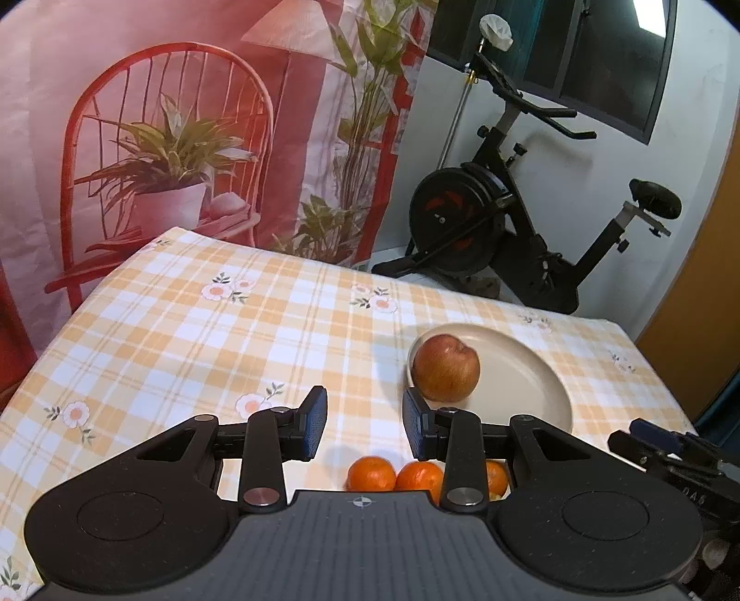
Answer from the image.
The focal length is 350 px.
Can you tell how far the spot at (99, 151) is from the camera?
1: 20.9 centimeters
2: 34.9 centimeters
Answer:
2: 34.9 centimeters
How far does the spot at (617, 275) lie from the point of view of this shot?
1: 117.2 centimeters
2: 75.7 centimeters
Answer:
1: 117.2 centimeters
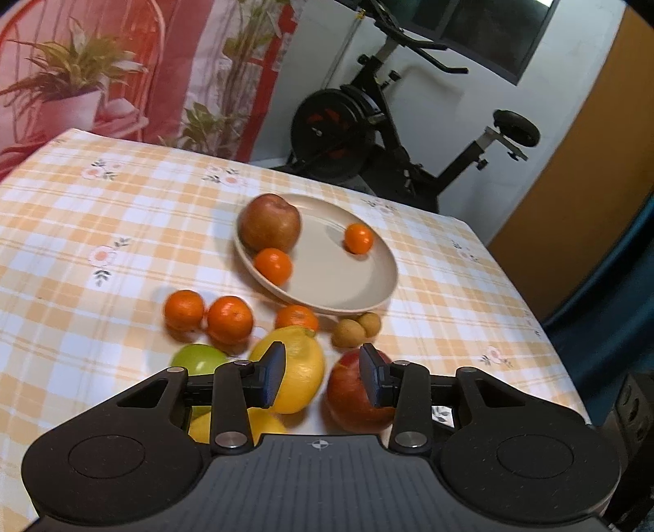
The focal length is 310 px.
Can you tell how far the spot at (446, 28) is from the camera?
1: 183.1 centimeters
2: 111.4 centimeters
Answer:
2: 111.4 centimeters
How far does the spot at (468, 208) lie from the point of view of this shot?
1: 136.8 centimeters
2: 35.0 centimeters
3: 55.2 centimeters
4: 86.9 centimeters
Answer:
1: 136.8 centimeters
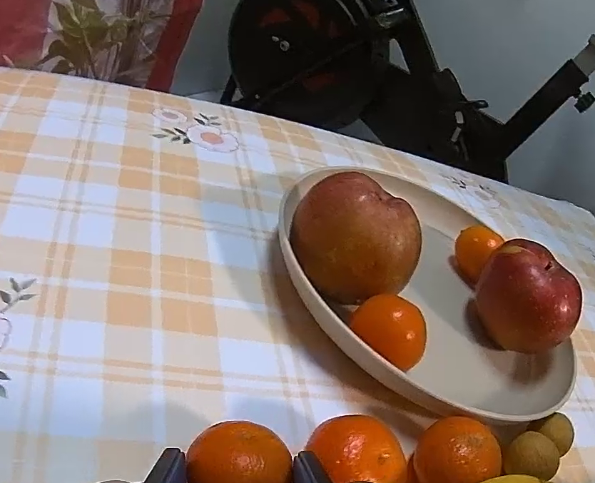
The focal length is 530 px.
Can you tell how far the spot at (462, 144) is from the camera?
1: 20.0 centimeters
2: 36.7 centimeters
3: 123.6 centimeters
4: 67.3 centimeters
Answer:
3: 123.6 centimeters
How far does the spot at (506, 224) lie from the point of view of this shot?
1: 190.0 centimeters
2: 47.0 centimeters
3: 23.4 centimeters
4: 94.5 centimeters
Answer:
2: 47.0 centimeters
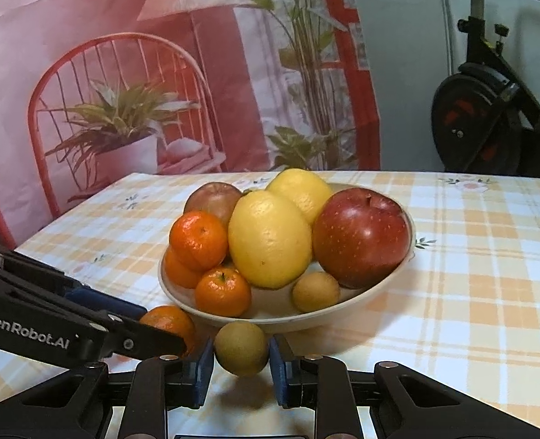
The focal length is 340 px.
Can you tell how far the spot at (193, 425) is from the camera?
1: 64.3 centimeters
2: 14.9 centimeters
3: 31.0 centimeters
4: 133.3 centimeters
Answer:
2: 14.9 centimeters
How far does the spot at (502, 155) lie from the point of view of this shot?
1: 59.5 centimeters
2: 166.5 centimeters
3: 99.5 centimeters
4: 35.6 centimeters
Answer:
3: 99.5 centimeters
